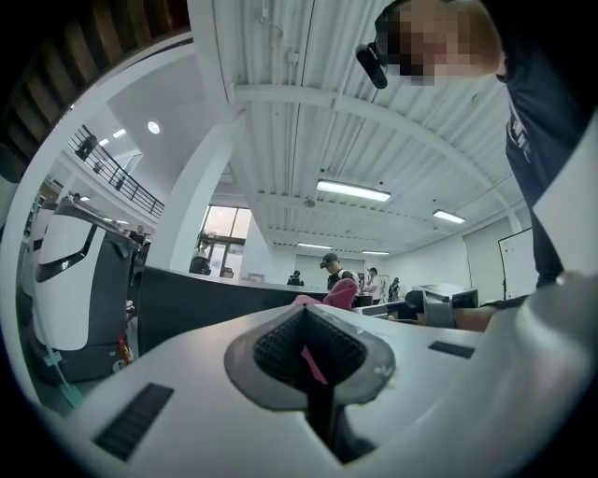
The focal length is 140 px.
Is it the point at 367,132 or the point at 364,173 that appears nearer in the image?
the point at 367,132

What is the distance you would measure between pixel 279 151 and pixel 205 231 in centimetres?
629.2

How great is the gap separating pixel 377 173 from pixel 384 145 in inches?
21.20

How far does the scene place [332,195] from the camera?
272.3cm

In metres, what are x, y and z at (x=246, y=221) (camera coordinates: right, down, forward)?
(-2.716, -0.715, 6.641)

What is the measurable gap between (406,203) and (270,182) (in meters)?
2.894

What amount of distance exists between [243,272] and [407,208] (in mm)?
6034

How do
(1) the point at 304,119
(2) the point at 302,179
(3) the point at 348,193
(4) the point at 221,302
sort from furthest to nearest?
(2) the point at 302,179 → (3) the point at 348,193 → (1) the point at 304,119 → (4) the point at 221,302

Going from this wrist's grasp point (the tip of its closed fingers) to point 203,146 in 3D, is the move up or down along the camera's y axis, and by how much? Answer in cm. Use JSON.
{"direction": "up", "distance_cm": 91.1}

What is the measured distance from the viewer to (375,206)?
9.581ft

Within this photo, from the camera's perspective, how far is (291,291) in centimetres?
19.1

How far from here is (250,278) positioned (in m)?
5.503

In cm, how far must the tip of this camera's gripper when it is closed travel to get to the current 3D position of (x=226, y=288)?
13.4

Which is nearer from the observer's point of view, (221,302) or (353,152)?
(221,302)

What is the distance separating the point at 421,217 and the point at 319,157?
3131 millimetres

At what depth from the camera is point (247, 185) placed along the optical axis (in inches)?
87.84

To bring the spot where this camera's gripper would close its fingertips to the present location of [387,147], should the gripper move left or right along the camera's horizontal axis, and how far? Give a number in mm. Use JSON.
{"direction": "right", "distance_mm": 1145}

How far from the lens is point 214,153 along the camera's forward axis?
1.011 metres

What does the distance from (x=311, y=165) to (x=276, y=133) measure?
2.393 ft

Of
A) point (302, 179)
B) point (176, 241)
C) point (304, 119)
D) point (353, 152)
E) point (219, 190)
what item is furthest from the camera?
point (219, 190)

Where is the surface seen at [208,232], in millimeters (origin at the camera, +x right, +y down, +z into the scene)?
(-4536, -162, 6190)

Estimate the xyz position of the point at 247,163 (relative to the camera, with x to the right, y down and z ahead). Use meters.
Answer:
(-0.788, -1.051, 1.841)

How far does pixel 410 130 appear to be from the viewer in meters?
1.066

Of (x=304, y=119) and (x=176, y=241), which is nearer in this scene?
(x=176, y=241)

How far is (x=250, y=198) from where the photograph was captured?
8.572 ft

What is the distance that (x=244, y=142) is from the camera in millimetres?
1569

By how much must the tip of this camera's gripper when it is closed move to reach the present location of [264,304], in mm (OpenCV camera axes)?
(-59, 42, 71)
